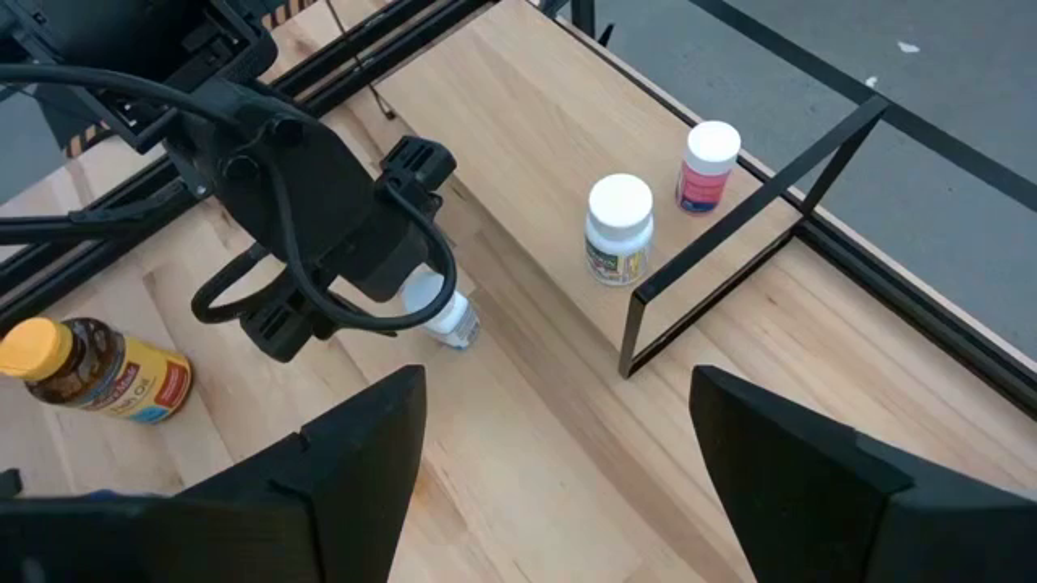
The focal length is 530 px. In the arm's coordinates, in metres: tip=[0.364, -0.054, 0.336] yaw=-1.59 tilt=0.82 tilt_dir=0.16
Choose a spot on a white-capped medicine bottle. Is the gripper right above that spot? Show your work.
White-capped medicine bottle: pixel (621, 225)
Spot straight below the gripper: (604, 503)
Offset right in the image: about 0.025 m
Offset up in the image: about 0.167 m
Image right, in the arm's axes = (cos(yaw), sin(yaw)) = (cos(-1.59), sin(-1.59)) = (-0.019, -1.000)
Image up, in the arm's axes = (-sin(yaw), cos(yaw)) = (1.000, -0.019)
Move = offset right * image right + offset up * image up = 0.025 * (-0.019, -1.000) + 0.167 * (1.000, -0.019) = (0.167, -0.028) m
Target = tip + move = (0.364, -0.054) + (0.167, -0.028) = (0.531, -0.082) m
Length of the move = sqrt(0.167^2 + (-0.028)^2) = 0.169 m
Lined up (within 0.02 m)? 0.169 >= 0.02, so no
